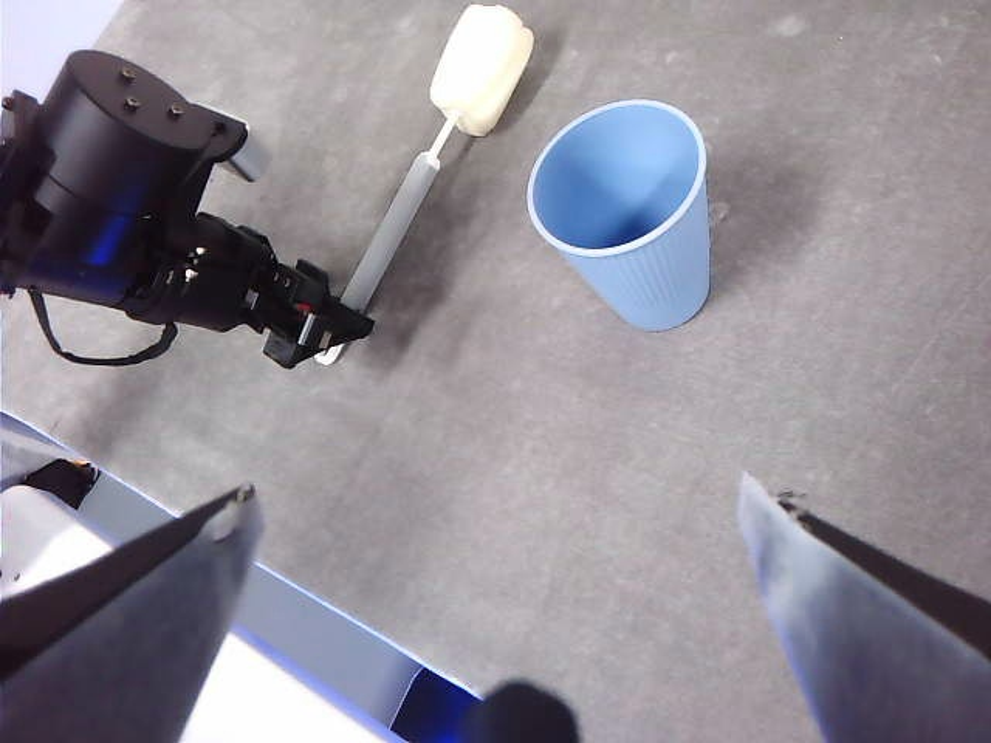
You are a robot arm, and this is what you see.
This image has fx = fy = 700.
With the camera looking straight north, which compass direction, east or west, leads from the cup at (627, 217) toward the brush at (395, 232)?
West.
Scanning the image right to left, which of the brush at (395, 232) or the cup at (627, 217) would the arm reach last?
The brush.
